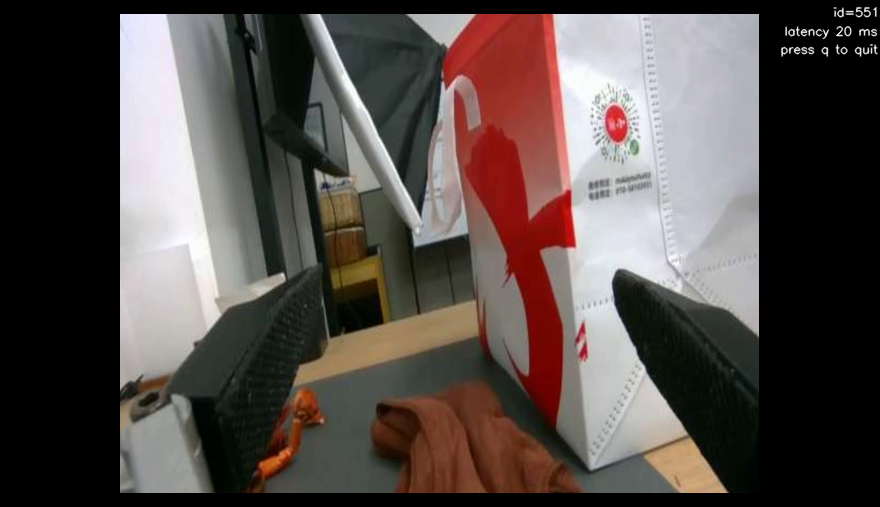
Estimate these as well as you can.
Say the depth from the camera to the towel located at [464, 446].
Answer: Approx. 0.279 m.
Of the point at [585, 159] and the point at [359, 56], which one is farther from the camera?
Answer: The point at [359, 56].
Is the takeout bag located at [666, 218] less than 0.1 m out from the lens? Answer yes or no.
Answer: No.
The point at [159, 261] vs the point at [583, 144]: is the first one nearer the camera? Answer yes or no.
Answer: No.
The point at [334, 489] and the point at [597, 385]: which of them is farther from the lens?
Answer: The point at [334, 489].
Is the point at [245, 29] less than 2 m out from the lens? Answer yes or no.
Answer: Yes.
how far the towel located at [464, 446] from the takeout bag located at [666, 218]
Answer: Approx. 0.204 m.
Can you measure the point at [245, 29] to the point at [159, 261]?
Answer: Approx. 0.513 m.
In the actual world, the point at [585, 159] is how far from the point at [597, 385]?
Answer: Approx. 0.122 m.
